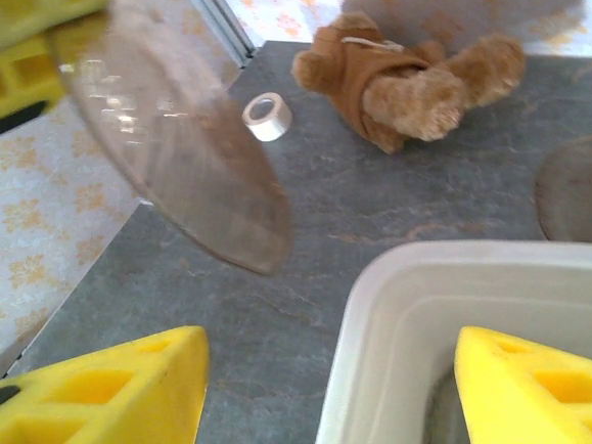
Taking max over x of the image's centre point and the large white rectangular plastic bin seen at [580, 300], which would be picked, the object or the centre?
The object
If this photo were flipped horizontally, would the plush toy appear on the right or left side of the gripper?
Left
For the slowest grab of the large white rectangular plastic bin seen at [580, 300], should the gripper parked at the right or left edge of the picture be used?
Left
